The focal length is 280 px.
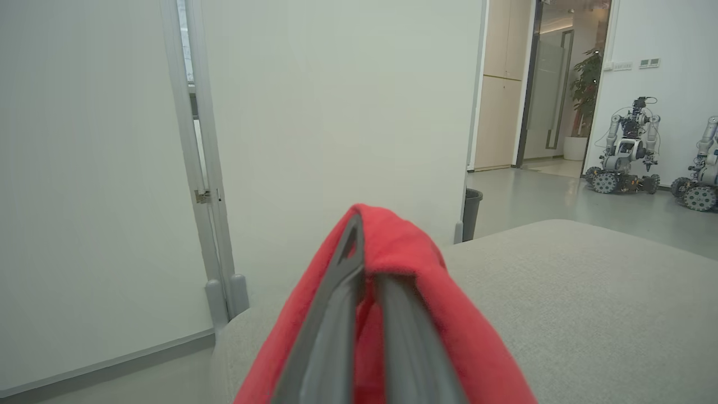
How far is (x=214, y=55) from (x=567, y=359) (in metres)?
0.917

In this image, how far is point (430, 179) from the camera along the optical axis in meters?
1.120

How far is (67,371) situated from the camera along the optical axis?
0.649 meters

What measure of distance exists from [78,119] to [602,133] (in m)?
4.243

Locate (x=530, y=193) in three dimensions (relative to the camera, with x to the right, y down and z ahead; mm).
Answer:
(1732, -74, 2737)

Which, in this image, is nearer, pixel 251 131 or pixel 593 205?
pixel 251 131

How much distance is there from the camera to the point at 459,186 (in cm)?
121.3

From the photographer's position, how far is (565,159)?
457.1 centimetres

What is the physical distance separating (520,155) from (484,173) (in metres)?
0.875

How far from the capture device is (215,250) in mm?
777

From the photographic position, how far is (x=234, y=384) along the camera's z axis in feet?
1.189

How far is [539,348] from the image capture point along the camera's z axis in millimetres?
399

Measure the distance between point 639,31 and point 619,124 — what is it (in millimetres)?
970

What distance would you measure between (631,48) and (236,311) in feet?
13.858

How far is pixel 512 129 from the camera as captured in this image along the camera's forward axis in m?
3.928

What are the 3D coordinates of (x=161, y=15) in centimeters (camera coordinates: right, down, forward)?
(-44.5, -41.9, 59.3)

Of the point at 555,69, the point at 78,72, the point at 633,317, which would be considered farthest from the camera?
the point at 555,69

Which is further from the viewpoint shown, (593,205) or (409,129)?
(593,205)

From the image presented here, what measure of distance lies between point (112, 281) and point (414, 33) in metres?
1.144

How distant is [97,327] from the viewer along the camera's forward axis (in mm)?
667

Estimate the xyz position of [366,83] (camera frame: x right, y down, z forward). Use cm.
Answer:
(2.4, -37.8, 87.8)

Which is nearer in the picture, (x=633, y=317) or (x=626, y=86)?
(x=633, y=317)

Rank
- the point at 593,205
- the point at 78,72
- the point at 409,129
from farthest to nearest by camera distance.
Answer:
the point at 593,205, the point at 409,129, the point at 78,72
